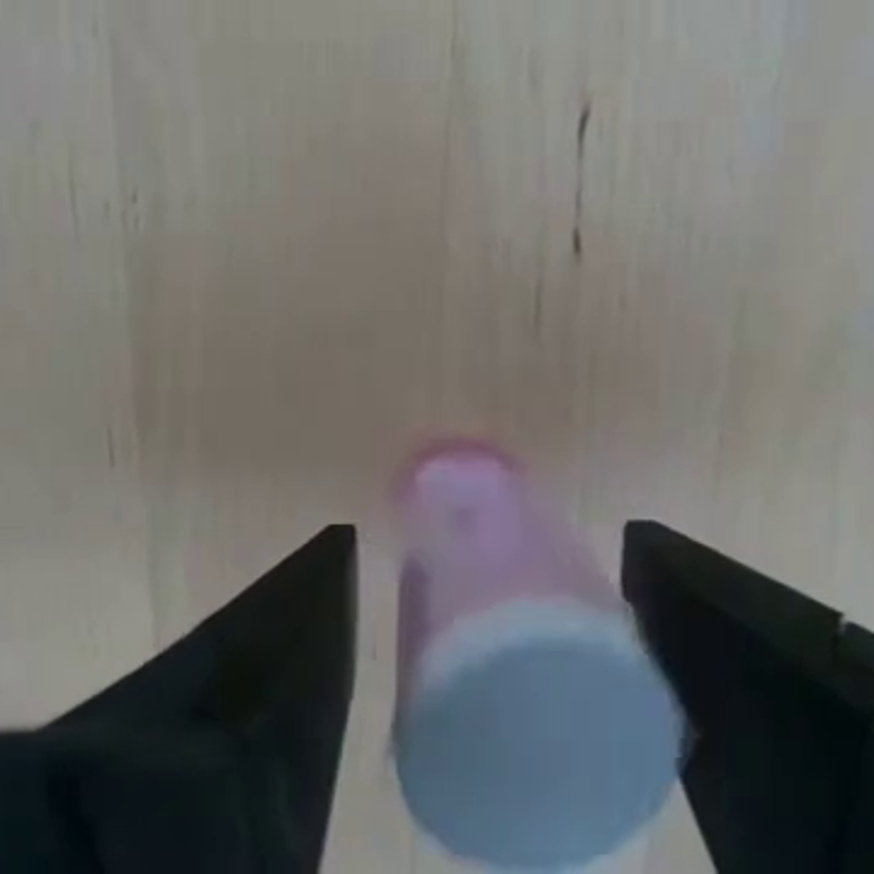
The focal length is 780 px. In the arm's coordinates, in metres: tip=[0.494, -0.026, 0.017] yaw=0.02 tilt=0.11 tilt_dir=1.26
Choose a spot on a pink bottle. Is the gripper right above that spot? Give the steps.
Pink bottle: at (501, 644)
Where the gripper would land: (495, 565)
Offset right in the picture ≈ -0.005 m
Offset up in the picture ≈ 0.009 m, ignoring height (the point only appears below the landing spot because of the viewpoint)
Picture right, in the arm's axes = (cos(yaw), sin(yaw)) = (cos(0.02), sin(0.02)) = (1.000, 0.020)
Picture up, in the arm's axes = (-sin(yaw), cos(yaw)) = (-0.020, 1.000)
Move = offset right · picture right + offset up · picture up = -0.005 · (1.000, 0.020) + 0.009 · (-0.020, 1.000) = (-0.005, 0.009) m
Goal = tip + move = (0.494, -0.026) + (-0.005, 0.009) = (0.489, -0.017) m
Distance to move = √((-0.005)² + 0.009²) = 0.010 m
Lined up (within 0.02 m)? 0.010 < 0.02, so yes
